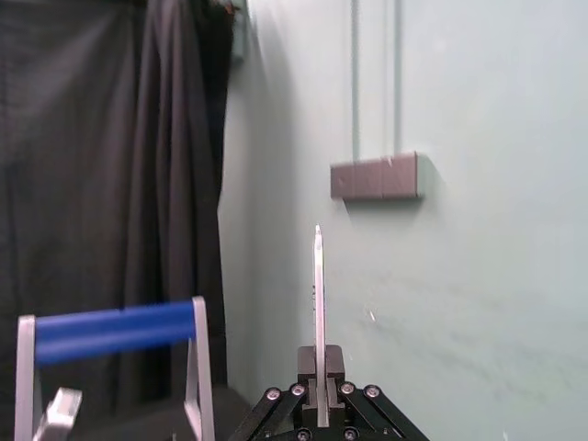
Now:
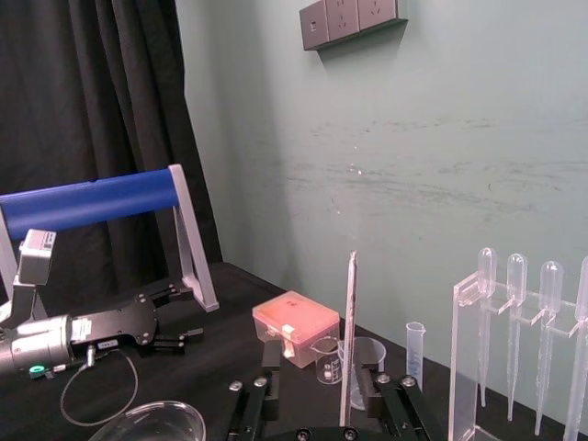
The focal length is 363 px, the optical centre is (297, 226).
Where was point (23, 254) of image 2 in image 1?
[50, 421]
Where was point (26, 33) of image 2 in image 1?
[95, 152]
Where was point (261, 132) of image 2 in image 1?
[283, 256]
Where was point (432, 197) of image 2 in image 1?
[441, 359]
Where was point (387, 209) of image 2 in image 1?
[396, 360]
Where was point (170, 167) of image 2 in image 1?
[193, 300]
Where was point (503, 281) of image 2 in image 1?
out of view
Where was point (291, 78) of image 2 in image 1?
[317, 217]
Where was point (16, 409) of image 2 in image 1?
out of view
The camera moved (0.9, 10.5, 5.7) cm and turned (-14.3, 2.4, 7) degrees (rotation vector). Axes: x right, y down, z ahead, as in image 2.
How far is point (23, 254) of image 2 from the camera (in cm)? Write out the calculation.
In image 1: (50, 421)
Lens distortion: small
Without the rotation = (50, 421) rotated by (14.3, -2.4, -7) degrees = (73, 346)
Disparity in y = 346 − 254 = 92 px
Pixels from centre = 346 − 226 = 120 px
Depth = (focal length × move down − pixels from centre × move ahead) / disparity = (363 × 10.5 − 120 × 5.7) / 92 = (3811.5 − 684) / 92 = 3127.5 / 92 = 34.0 cm
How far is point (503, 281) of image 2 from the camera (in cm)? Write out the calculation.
In image 1: out of view, so can't triangulate
Estimated depth ≈ 65.8 cm
